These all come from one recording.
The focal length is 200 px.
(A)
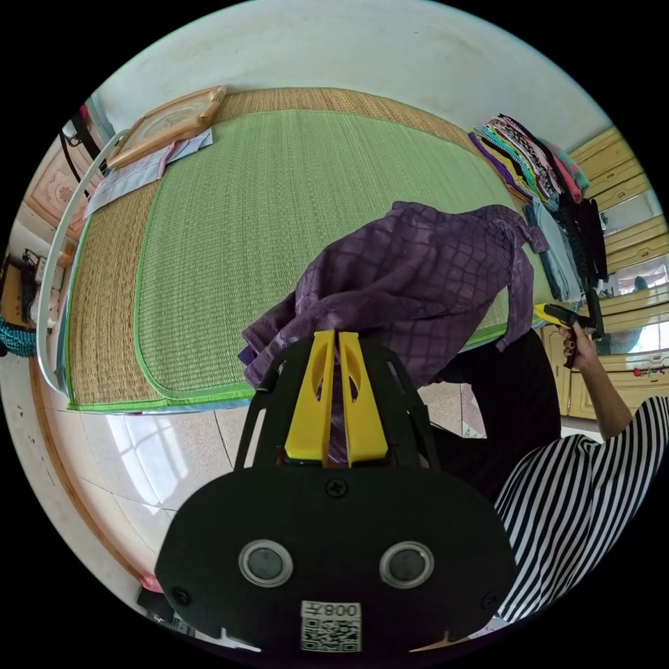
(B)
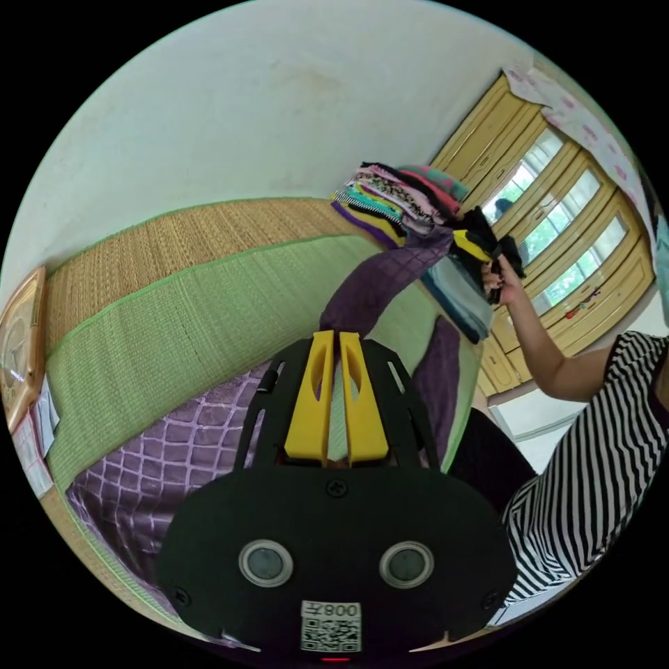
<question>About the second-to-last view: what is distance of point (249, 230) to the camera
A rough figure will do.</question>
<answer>Close to 29 centimetres.</answer>
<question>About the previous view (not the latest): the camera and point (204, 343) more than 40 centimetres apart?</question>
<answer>No</answer>
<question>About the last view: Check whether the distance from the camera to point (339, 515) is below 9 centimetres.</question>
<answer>Yes</answer>
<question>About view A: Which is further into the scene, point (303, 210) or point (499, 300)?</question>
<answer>Farther: point (499, 300)</answer>
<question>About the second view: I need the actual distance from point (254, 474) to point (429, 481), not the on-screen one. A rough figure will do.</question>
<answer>About 5 centimetres, straight-line.</answer>
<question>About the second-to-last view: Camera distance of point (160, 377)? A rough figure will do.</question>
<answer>It's roughly 24 centimetres from the lens.</answer>
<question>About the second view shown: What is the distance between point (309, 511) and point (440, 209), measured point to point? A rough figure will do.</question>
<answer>Best guess: 95 centimetres.</answer>
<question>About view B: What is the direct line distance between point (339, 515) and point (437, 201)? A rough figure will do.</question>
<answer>approx 94 centimetres</answer>
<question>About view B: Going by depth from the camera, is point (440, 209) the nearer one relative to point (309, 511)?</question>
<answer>No</answer>
